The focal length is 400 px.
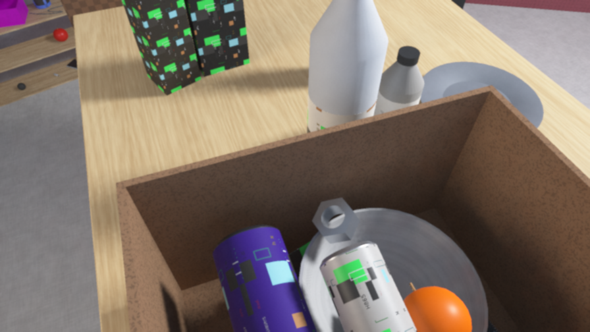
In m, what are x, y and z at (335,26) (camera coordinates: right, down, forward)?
(0.042, -0.146, 0.420)

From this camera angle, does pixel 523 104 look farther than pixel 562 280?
Yes

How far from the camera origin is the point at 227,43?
2.467 feet

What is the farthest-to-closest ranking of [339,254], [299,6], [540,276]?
[299,6], [540,276], [339,254]

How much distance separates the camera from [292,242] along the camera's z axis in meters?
0.513

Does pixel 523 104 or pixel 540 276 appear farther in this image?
pixel 523 104

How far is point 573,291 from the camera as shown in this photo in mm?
384

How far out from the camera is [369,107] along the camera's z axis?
49.4 centimetres

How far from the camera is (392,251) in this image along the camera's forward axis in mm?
450

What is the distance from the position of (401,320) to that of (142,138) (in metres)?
0.527

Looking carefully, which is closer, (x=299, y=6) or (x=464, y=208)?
(x=464, y=208)

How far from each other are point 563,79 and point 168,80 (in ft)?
7.720

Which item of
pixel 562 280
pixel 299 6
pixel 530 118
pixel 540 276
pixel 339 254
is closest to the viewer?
pixel 339 254

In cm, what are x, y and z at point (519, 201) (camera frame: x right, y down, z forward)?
(23.3, 3.7, 41.9)

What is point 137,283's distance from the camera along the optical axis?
28.9 cm

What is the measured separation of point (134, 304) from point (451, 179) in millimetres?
408

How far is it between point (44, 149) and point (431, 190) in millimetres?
1970

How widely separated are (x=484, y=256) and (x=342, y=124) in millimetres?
270

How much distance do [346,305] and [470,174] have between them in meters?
0.261

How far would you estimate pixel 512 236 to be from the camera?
0.443 m

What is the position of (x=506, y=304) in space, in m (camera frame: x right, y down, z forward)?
(0.254, 0.166, 0.485)

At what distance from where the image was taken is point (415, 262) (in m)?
0.443

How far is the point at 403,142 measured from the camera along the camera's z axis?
0.433m
